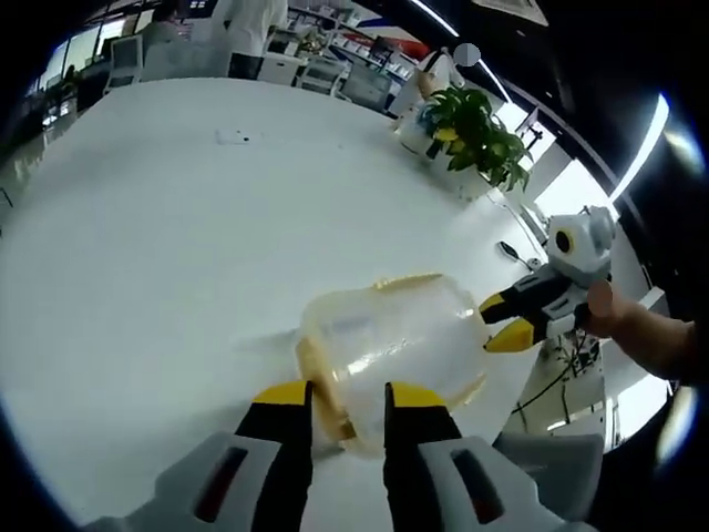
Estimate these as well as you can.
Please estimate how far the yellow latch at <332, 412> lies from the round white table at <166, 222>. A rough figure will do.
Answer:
10 inches.
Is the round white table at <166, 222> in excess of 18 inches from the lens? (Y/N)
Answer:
N.
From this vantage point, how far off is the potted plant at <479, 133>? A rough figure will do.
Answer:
19 inches.
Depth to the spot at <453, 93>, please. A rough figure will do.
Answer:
19 inches.
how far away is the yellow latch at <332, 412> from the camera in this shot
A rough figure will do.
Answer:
4 inches.
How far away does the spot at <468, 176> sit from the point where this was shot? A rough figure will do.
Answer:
22 inches.
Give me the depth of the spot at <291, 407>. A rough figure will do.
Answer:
3 inches.
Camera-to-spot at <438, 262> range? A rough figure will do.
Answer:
15 inches.
